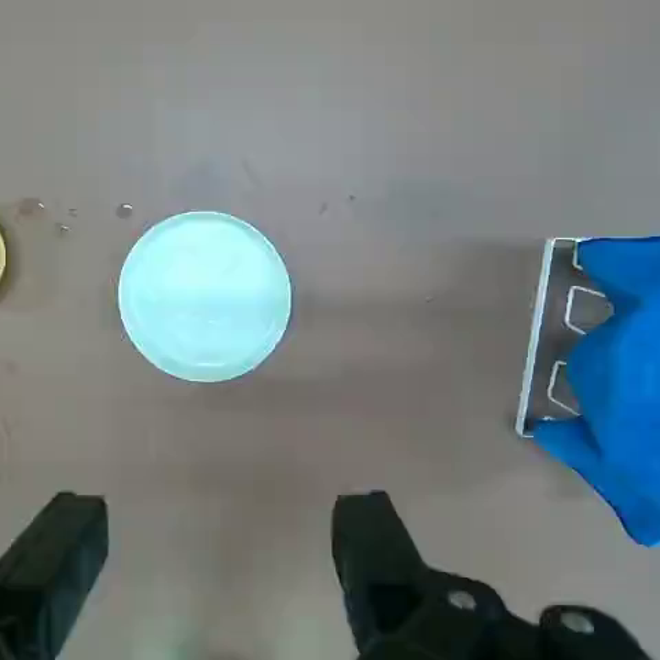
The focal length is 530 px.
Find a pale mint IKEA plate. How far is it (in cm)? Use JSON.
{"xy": [205, 294], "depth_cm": 58.1}
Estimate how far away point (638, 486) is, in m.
0.450
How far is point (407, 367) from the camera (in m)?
0.600
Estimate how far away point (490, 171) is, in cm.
55.1
